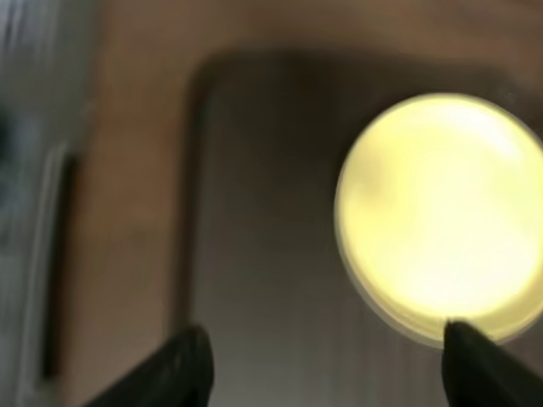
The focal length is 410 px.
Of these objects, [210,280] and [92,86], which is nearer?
[210,280]

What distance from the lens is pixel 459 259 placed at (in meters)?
0.297

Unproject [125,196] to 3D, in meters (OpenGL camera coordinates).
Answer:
(-0.101, 0.005, -0.299)

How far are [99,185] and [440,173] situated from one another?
0.826 ft

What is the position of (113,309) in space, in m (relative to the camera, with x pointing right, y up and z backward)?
(-0.103, -0.070, -0.282)

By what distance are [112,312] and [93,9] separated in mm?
228

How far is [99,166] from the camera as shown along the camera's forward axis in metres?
0.303

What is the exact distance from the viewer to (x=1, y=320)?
22.7cm

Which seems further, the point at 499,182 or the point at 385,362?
the point at 499,182

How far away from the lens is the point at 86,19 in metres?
0.319

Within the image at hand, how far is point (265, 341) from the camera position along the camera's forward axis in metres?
0.281

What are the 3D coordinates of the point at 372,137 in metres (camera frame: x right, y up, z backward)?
(0.077, 0.050, -0.301)

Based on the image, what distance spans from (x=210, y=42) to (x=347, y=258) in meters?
0.200

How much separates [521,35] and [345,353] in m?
0.321

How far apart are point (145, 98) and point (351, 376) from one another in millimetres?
250

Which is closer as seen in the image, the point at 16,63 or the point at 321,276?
the point at 16,63

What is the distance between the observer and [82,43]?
0.310 m

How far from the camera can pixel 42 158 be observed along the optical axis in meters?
0.260

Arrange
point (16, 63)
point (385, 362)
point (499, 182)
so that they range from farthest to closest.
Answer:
point (499, 182), point (385, 362), point (16, 63)

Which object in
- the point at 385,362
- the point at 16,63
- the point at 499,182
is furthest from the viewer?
the point at 499,182

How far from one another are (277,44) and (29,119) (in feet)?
0.598

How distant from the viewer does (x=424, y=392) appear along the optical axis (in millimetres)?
278

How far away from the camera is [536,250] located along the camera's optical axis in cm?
30.1
